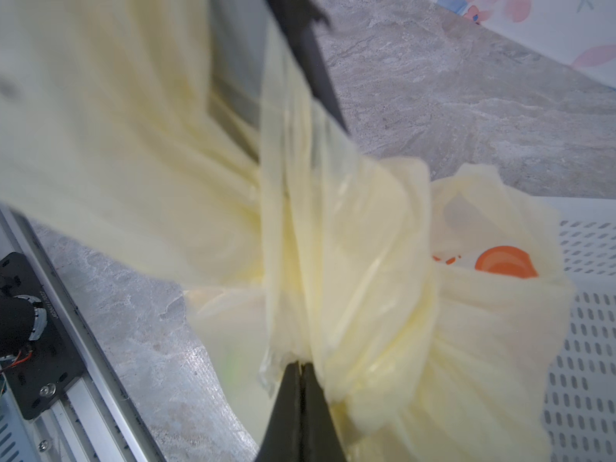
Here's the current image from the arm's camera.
**Question:** Checking: how far is the spot at (545,405) from my camera right now (centimetres)? Return JSON.
**Answer:** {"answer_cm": 26.4}

**Question:** What distance separates the spot at (394,107) from the camera (centimetres)? Return JSON.
**Answer:** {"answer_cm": 39.1}

**Question:** In this picture, how far from the camera is the spot at (382,52) (centimetres)? Return JSON.
**Answer:** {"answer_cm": 42.8}

**Question:** which one closer to camera, the spot at (8,376) or the spot at (581,120)? Return JSON.
**Answer:** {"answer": "spot at (8,376)"}

**Question:** Camera-to-spot at (25,241) range (centimetres)? Return JSON.
**Answer:** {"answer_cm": 36.6}

**Question:** I'm checking: the spot at (556,56) further than 100 centimeters from the camera? Return JSON.
**Answer:** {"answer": false}

**Question:** What is the true 3D distance from the spot at (556,56) to the spot at (25,241) (centimetres)? Return JSON.
**Answer:** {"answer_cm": 83.1}

